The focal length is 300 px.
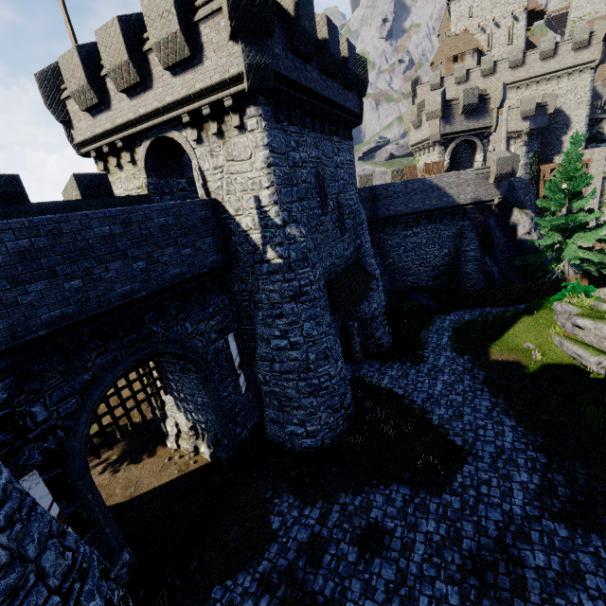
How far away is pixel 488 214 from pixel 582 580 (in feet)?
80.8

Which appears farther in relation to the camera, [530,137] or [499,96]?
[530,137]

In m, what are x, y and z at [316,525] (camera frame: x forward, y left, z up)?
(10.29, -0.47, -7.54)

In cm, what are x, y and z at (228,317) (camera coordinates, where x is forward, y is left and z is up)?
(1346, 330, -65)

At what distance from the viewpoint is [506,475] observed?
10.8m

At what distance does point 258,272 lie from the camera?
12.3 m

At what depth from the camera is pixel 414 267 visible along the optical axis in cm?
2689

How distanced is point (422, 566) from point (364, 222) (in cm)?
1627

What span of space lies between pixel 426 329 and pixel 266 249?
15520mm

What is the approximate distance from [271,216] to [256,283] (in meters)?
2.92

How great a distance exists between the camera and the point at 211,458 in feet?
45.8

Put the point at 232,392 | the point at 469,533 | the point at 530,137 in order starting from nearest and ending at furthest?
1. the point at 469,533
2. the point at 232,392
3. the point at 530,137

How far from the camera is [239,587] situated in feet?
29.5

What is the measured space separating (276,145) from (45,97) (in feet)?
35.4

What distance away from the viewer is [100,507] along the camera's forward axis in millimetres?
8586

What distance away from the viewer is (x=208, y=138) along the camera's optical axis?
11242 millimetres

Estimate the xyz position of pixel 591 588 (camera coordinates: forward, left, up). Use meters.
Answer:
(7.55, -7.19, -7.12)

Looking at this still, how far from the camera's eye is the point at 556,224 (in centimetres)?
2100

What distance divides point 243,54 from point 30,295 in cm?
874

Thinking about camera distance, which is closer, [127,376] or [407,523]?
[407,523]

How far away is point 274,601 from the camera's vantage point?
850cm

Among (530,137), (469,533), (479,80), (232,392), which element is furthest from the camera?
(479,80)

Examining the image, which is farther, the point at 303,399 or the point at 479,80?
the point at 479,80
